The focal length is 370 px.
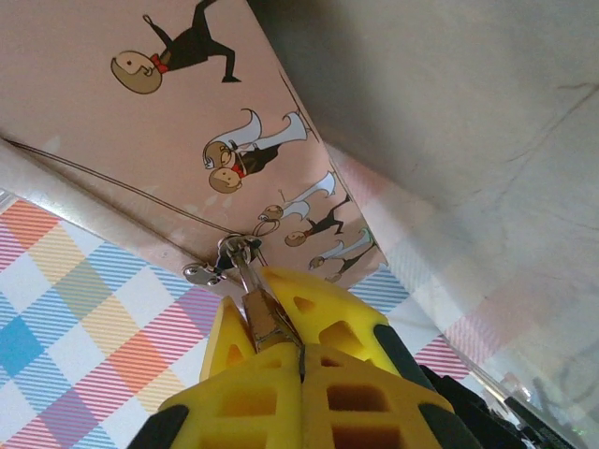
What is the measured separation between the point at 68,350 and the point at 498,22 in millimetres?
834

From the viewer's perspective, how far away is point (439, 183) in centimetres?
15.1

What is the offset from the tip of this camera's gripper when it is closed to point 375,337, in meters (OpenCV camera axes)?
(0.022, -0.003, 0.014)

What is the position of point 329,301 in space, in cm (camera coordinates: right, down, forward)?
(1.0, 2.2, 10.7)

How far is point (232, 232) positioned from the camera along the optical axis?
158 millimetres

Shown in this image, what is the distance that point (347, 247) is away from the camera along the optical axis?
0.647 feet

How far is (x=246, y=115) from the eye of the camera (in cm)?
12.4

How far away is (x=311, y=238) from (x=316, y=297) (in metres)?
0.076

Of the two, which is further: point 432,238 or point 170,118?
point 432,238

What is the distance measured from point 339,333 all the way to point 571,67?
8.4cm

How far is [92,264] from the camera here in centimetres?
70.2

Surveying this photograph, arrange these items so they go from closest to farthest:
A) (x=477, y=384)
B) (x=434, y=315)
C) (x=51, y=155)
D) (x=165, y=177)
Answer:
(x=51, y=155) < (x=165, y=177) < (x=434, y=315) < (x=477, y=384)

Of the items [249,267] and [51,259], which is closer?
[249,267]

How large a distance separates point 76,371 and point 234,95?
77.2 cm

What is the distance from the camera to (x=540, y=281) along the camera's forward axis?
0.134 metres

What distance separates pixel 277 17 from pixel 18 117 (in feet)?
0.411

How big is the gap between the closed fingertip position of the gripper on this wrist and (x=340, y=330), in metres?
0.021

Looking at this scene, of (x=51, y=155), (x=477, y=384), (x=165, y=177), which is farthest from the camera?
(x=477, y=384)

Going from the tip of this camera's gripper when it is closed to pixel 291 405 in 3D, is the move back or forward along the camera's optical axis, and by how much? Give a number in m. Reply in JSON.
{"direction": "back", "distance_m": 0.031}

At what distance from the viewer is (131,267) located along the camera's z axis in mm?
697

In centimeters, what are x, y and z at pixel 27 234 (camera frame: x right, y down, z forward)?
(-52.4, 1.7, 71.4)

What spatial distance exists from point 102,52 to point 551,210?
4.96 inches

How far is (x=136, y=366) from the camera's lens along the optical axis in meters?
0.689

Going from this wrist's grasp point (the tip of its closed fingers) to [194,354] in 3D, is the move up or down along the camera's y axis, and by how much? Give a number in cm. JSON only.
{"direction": "down", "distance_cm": 20.6}

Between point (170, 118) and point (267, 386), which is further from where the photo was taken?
point (170, 118)

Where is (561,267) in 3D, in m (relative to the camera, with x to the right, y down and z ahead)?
(0.083, 0.013, 0.114)

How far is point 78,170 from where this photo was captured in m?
0.114
